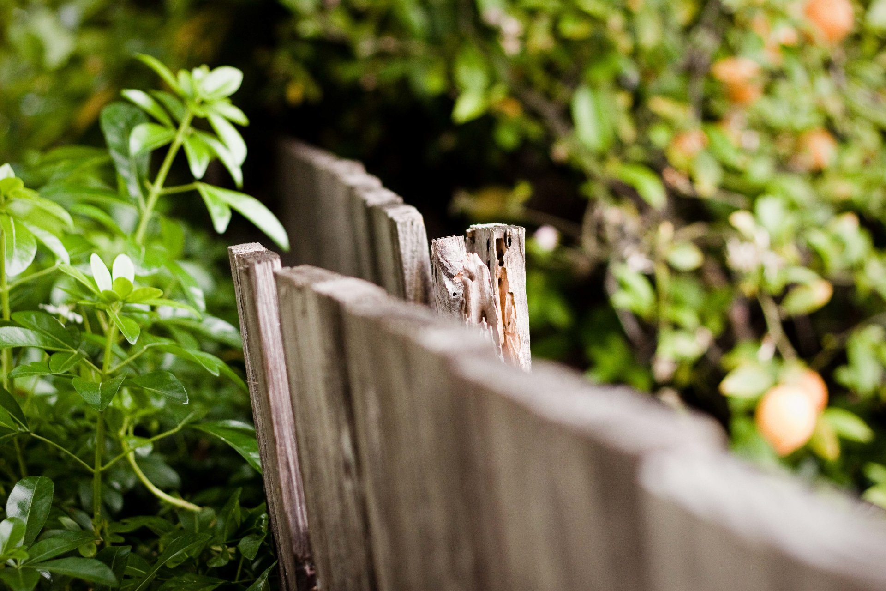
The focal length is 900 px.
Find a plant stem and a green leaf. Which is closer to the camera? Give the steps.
Plant stem: at (101, 436), depth ≈ 78.9 cm
Green leaf: at (120, 144), depth ≈ 97.0 cm
Compare the depths: 78.9 < 97.0
Closer to the camera: plant stem
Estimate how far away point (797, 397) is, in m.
1.27
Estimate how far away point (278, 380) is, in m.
0.72
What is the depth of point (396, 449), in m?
0.60
